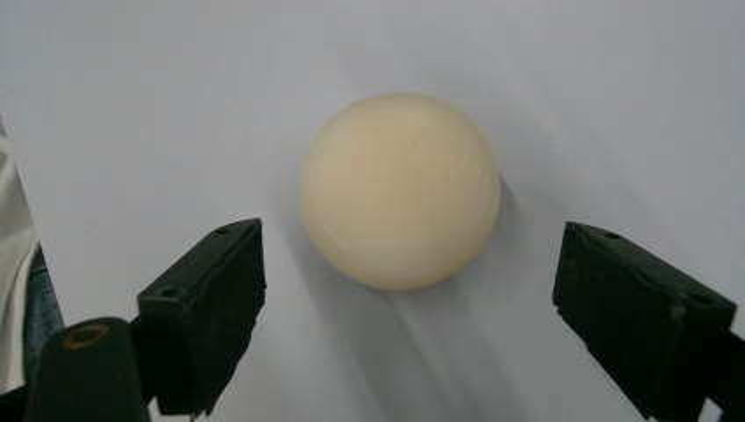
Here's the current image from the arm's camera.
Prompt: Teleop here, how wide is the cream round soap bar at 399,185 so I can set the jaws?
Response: about 0.065 m

